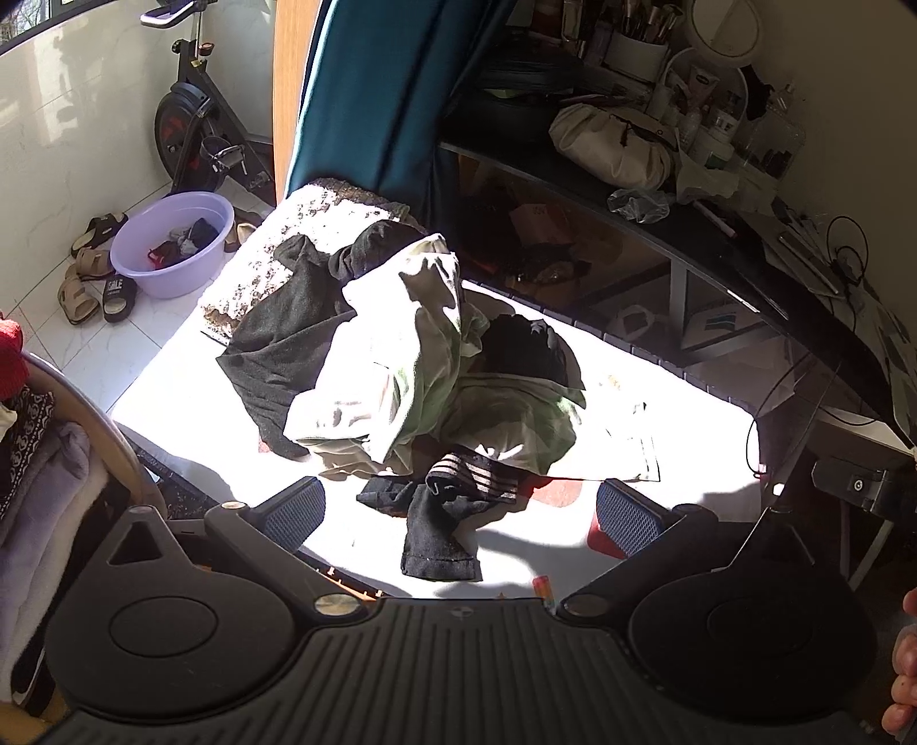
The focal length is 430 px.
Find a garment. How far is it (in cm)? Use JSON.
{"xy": [396, 360], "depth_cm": 43.8}
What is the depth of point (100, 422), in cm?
36.2
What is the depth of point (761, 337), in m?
0.623
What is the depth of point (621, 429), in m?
0.598
